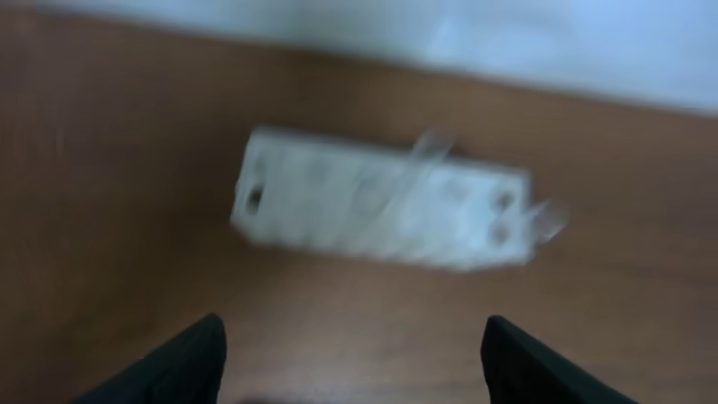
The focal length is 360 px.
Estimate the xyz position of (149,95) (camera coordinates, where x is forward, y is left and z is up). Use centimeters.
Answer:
(31.0, 17.4, 9.2)

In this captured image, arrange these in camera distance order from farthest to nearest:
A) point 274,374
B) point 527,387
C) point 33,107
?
1. point 33,107
2. point 274,374
3. point 527,387

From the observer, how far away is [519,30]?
0.309m

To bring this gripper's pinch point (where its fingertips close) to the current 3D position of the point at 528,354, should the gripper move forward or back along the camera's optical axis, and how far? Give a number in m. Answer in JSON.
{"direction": "back", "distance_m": 0.021}

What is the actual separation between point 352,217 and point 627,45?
0.961 feet

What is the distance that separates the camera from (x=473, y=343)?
294 mm

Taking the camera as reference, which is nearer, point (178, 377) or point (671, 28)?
point (178, 377)

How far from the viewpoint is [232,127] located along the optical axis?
0.312m

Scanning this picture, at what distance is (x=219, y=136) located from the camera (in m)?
0.309

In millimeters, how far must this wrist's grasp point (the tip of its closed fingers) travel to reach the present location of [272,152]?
145

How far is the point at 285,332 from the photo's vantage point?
0.280 meters

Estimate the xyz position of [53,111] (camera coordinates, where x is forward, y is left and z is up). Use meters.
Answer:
(0.298, 0.248, 0.076)

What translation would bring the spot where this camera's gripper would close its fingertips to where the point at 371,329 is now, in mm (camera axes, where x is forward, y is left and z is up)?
(191, -15, -64)

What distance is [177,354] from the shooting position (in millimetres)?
73

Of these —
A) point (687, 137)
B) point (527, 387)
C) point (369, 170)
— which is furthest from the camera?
point (687, 137)

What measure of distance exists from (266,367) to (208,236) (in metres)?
0.111

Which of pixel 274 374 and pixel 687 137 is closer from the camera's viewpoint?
pixel 274 374

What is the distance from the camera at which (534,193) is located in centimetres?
33.2

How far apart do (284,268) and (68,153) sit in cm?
19.9

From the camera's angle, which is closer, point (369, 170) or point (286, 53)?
point (369, 170)

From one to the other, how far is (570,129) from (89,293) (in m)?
0.441

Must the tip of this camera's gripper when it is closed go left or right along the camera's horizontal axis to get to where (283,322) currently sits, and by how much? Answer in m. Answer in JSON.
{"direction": "left", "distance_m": 0.054}

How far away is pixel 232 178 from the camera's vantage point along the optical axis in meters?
0.302

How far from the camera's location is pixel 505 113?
0.347 metres

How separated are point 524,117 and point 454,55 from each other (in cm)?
9.0

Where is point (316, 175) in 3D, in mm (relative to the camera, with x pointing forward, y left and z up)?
(217, 21, 17)
